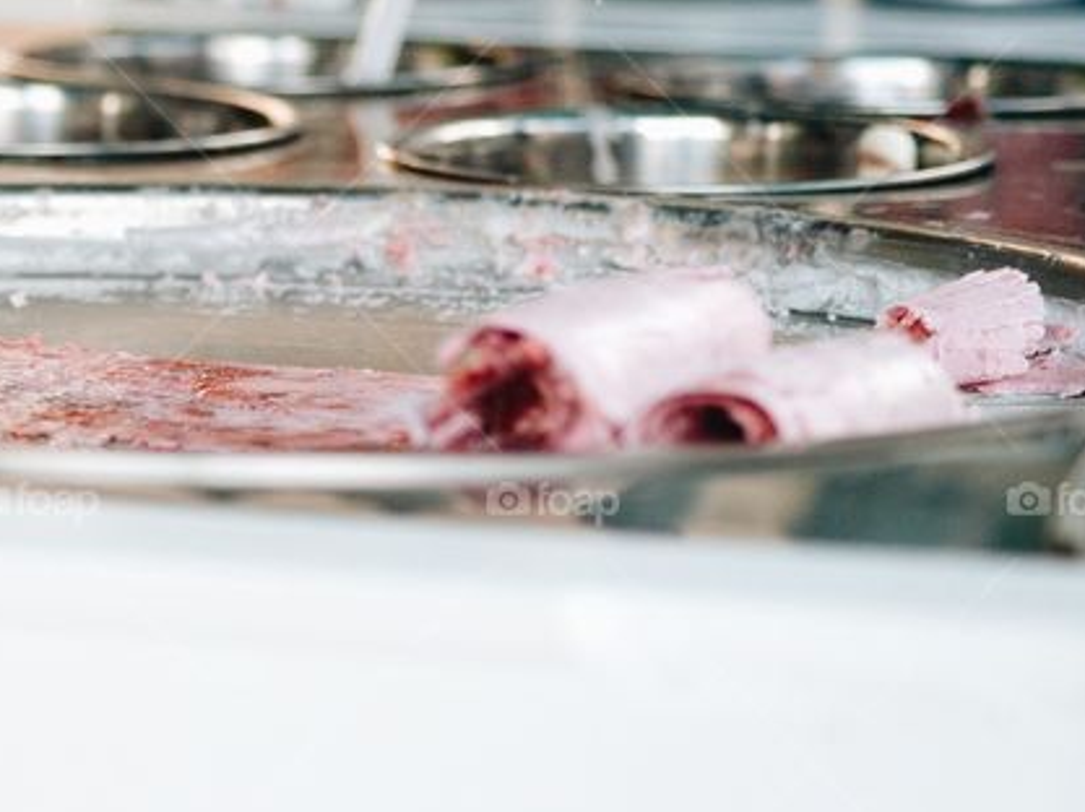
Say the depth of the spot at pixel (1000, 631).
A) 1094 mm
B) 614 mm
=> B)
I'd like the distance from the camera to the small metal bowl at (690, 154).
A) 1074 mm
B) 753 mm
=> A)
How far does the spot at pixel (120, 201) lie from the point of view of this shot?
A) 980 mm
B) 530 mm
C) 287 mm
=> A)
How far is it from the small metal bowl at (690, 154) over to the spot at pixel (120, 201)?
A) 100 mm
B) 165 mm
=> B)
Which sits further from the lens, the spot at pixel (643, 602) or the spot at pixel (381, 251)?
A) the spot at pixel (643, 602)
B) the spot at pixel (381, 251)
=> B)
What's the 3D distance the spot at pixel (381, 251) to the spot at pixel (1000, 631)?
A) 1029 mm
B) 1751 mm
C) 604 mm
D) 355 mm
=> D)
